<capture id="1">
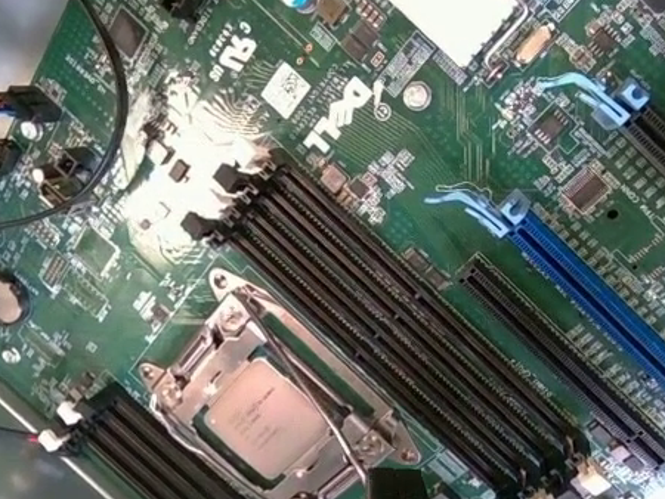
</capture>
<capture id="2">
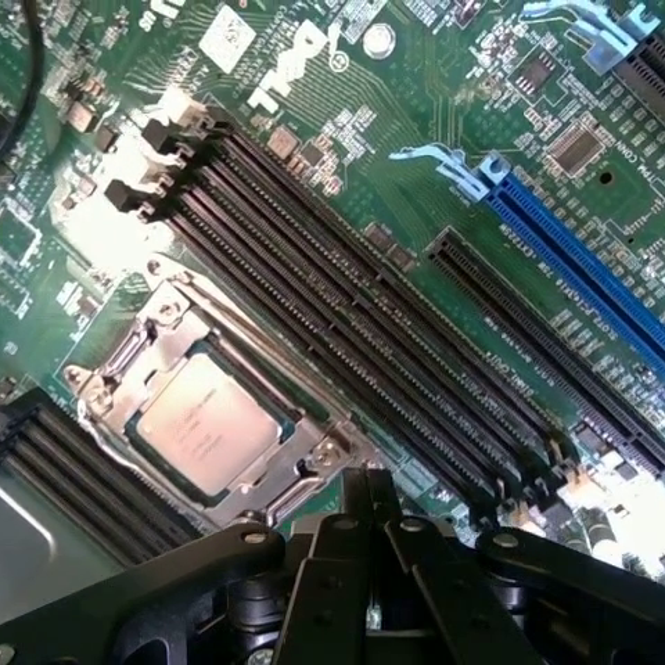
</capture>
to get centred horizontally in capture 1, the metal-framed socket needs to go right.
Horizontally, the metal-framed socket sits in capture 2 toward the left.
